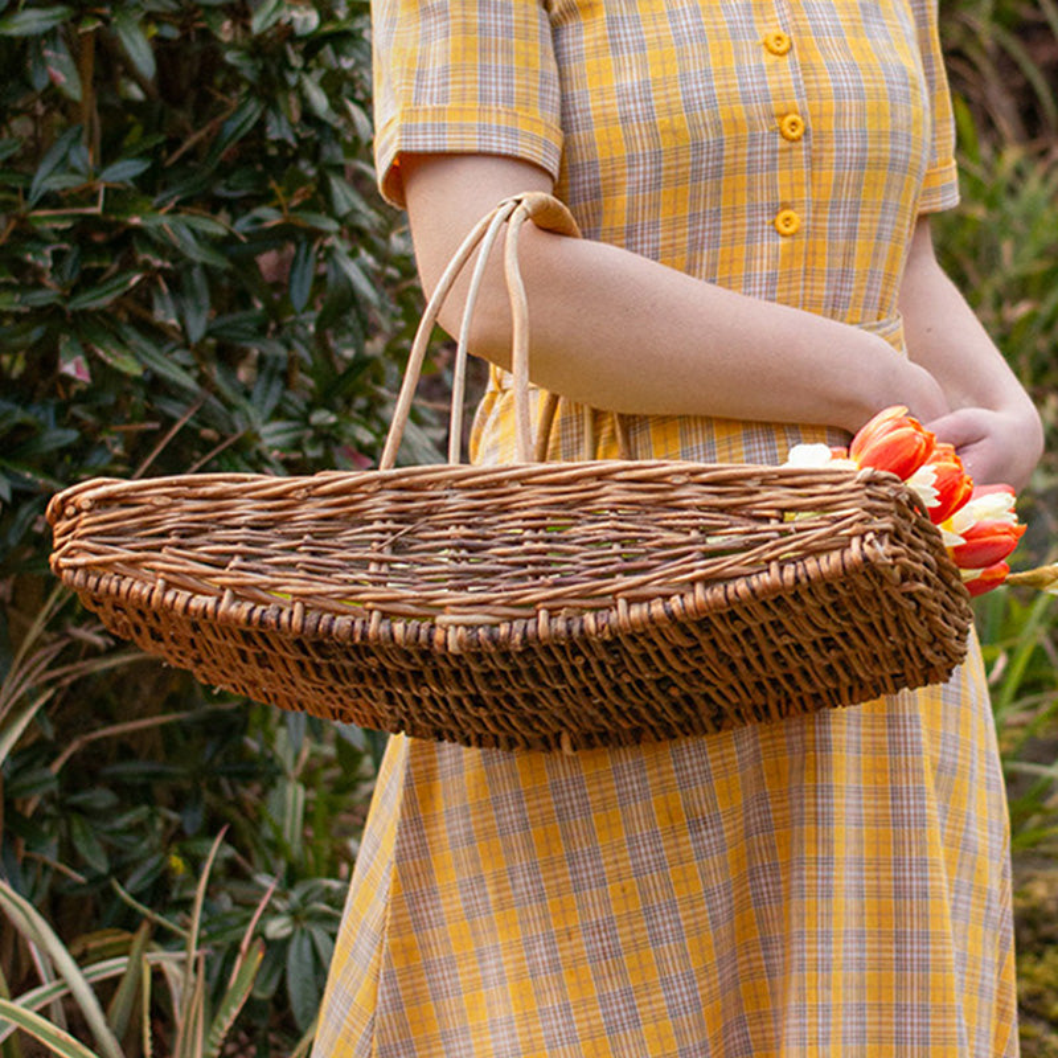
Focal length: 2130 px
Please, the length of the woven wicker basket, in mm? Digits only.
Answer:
494
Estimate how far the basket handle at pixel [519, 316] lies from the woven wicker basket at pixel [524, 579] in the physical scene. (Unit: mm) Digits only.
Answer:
176
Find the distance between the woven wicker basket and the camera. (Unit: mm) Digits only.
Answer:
1129
